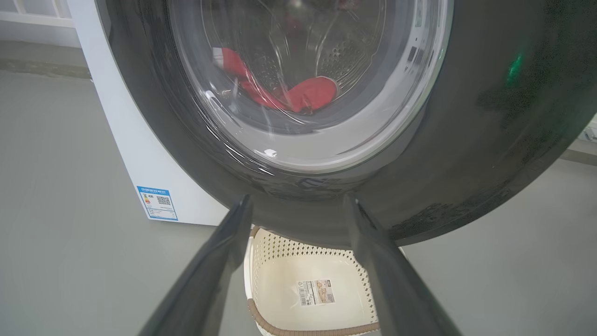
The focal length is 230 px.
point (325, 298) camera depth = 51 centimetres
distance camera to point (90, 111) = 75 centimetres
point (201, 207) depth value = 50 centimetres
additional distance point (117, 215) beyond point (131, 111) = 17 centimetres
